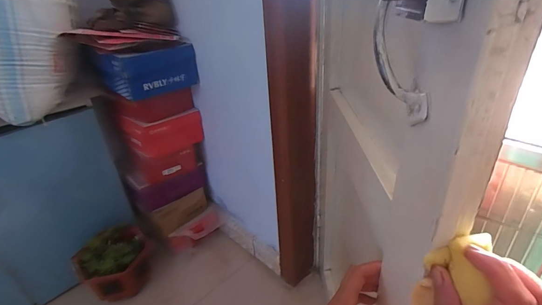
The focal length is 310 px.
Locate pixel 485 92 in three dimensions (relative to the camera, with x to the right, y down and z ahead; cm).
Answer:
(14.2, -3.9, 20.5)

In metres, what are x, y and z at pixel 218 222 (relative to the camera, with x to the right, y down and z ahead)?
(-0.204, 0.274, 1.222)

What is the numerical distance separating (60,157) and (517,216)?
1.312 metres

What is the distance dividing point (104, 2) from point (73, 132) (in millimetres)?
429

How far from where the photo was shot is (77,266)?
955 millimetres

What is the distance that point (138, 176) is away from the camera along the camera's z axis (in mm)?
1002

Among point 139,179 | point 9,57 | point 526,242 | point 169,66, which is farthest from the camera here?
point 139,179

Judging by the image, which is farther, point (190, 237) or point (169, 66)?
point (190, 237)

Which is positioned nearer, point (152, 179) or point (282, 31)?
point (282, 31)

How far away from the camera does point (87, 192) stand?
1307 mm

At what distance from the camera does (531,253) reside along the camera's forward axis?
646mm

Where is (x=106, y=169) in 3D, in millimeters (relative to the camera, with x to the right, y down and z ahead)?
(-687, 73, 1303)

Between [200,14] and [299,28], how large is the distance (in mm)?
351

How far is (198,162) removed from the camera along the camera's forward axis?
1119mm

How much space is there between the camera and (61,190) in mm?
1218

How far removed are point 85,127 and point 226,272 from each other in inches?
27.03

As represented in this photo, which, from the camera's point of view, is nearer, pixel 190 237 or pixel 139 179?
pixel 139 179

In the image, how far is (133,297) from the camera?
3.310 ft

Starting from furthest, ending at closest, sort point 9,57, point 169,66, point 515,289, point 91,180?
point 91,180
point 169,66
point 9,57
point 515,289

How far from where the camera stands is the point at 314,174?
2.944ft

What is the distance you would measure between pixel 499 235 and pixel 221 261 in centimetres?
82.4

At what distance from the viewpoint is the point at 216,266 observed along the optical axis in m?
1.085

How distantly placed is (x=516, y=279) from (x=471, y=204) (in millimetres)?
59
